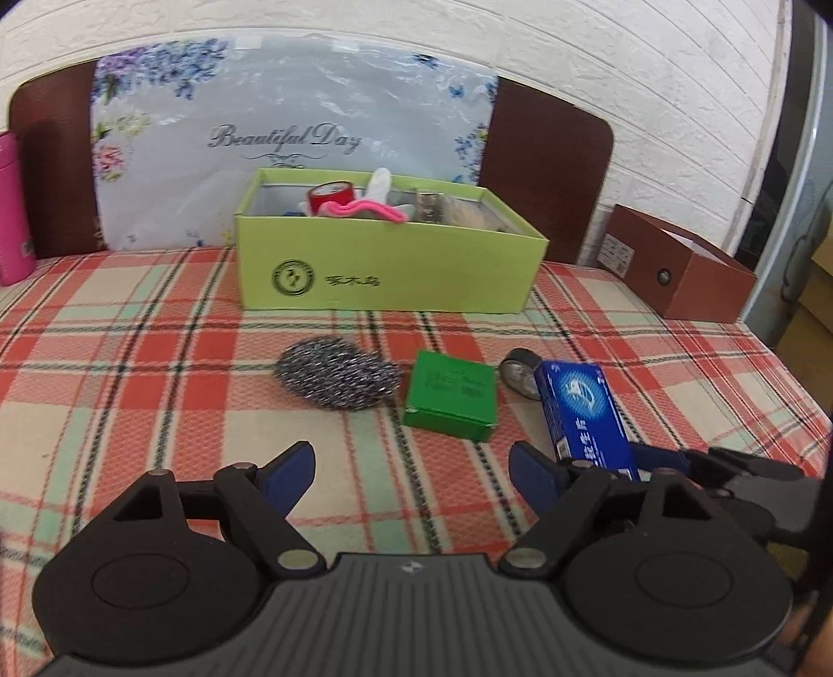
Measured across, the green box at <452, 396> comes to 6 centimeters.
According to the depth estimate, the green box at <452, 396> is 26 centimeters from the camera.
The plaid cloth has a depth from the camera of 24 centimeters.
